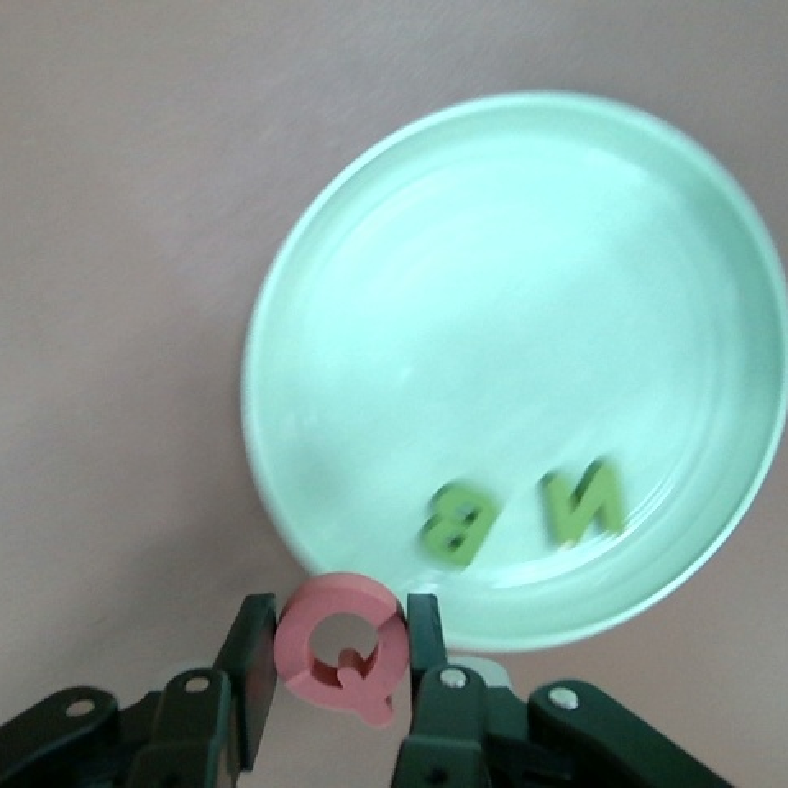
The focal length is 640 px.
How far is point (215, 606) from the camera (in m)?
0.252
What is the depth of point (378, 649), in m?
0.150
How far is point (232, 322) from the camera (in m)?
0.233
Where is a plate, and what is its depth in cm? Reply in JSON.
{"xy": [532, 294], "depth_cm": 24.0}
